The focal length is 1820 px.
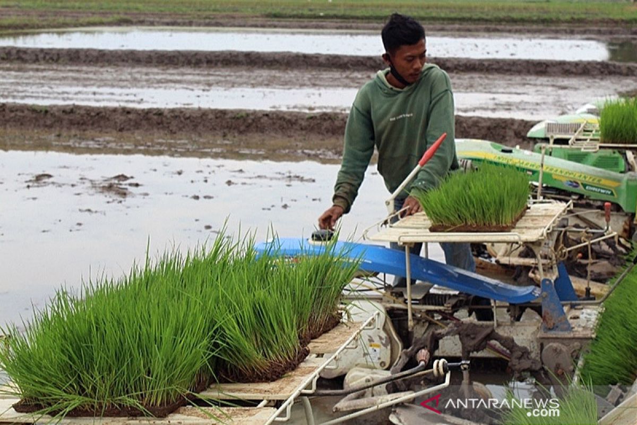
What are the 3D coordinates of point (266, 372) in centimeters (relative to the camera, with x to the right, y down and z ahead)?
(-14, 42, 480)

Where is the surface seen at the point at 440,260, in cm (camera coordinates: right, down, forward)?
(89, 35, 1326)

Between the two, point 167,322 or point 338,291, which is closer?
point 167,322

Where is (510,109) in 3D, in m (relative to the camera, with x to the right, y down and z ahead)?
(2.85, -1.54, 27.04)

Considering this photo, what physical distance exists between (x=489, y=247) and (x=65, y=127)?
1375cm

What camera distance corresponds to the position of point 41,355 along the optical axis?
14.6 ft

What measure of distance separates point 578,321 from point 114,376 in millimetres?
4407

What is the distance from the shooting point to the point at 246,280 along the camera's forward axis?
17.4 ft

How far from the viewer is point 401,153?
28.7 ft

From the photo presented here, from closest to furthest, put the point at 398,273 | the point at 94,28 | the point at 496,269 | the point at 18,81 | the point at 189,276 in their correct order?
the point at 189,276
the point at 398,273
the point at 496,269
the point at 18,81
the point at 94,28

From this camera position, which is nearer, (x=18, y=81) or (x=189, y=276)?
(x=189, y=276)

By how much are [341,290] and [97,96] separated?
24133mm

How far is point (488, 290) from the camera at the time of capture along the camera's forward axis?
26.5ft

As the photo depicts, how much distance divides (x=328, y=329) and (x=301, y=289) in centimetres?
20

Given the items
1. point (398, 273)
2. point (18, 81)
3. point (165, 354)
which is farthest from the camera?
point (18, 81)

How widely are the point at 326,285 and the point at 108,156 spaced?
1568 cm

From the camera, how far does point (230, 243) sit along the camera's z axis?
608 cm

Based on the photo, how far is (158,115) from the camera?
24386mm

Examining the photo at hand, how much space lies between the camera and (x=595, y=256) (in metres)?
11.8

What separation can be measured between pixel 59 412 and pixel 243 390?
527 millimetres

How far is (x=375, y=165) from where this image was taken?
65.6ft

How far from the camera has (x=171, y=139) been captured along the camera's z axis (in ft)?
76.3

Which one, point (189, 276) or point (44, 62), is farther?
point (44, 62)
